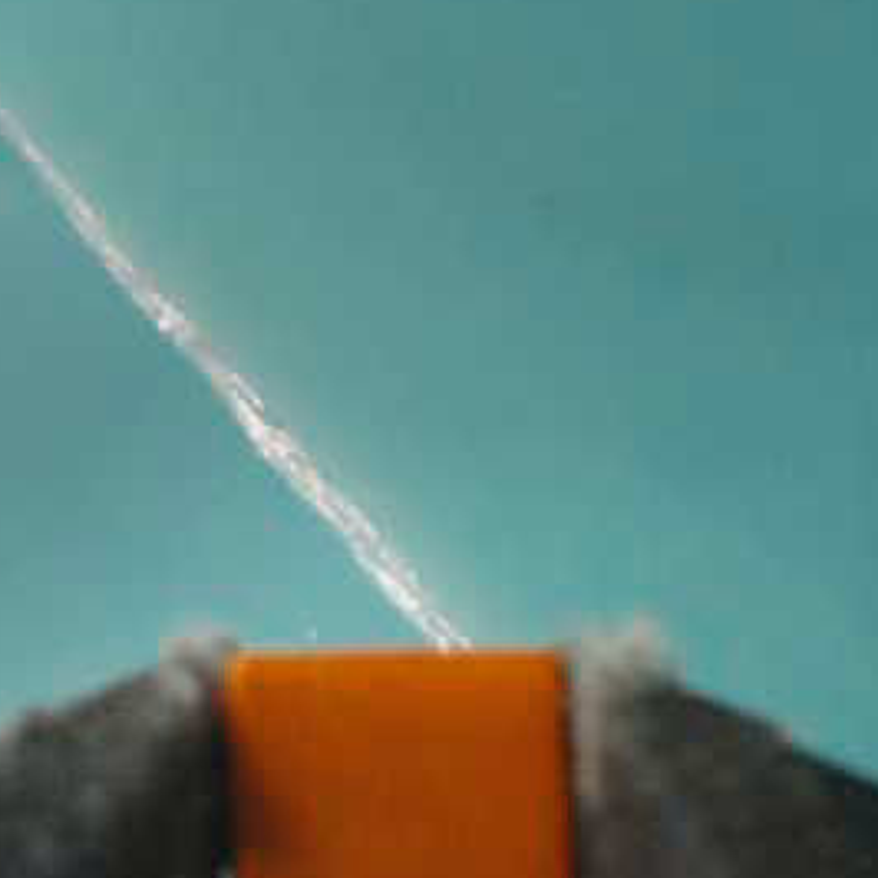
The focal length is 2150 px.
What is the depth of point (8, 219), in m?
0.336
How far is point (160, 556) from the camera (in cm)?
32.6
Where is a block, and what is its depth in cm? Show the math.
Position in the image: (397, 774)
Edge pixels: (232, 821), (569, 821)
Apparent size = 569 - 232 = 337 px
True size ≈ 2.4 cm
Distance = focal length × true size / apparent size = 2150 × 2.4 / 337 = 15.3 cm
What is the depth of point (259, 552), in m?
0.326
